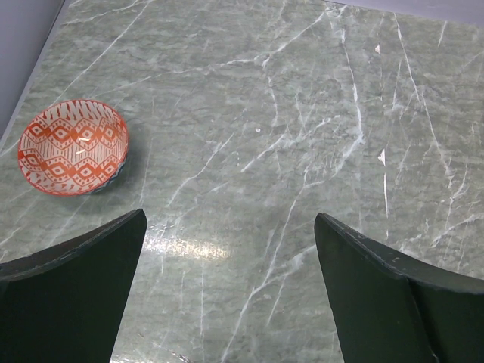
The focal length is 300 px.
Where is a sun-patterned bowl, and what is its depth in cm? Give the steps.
Position in the image: (72, 147)
Endpoints: (72, 100), (72, 194)
Size in pixels = 194 - 100 = 94 px
Physical size ~ 11.1 cm
Distance from the camera = focal length * physical size / size in pixels = 300 * 11.1 / 94 = 35.4 cm
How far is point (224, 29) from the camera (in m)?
0.47
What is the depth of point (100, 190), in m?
0.33
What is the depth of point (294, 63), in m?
0.46
